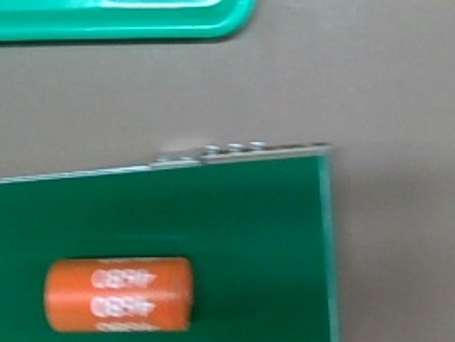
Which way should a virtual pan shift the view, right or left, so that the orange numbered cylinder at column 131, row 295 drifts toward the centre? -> left
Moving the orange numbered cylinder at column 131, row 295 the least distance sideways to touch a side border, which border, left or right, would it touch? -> left
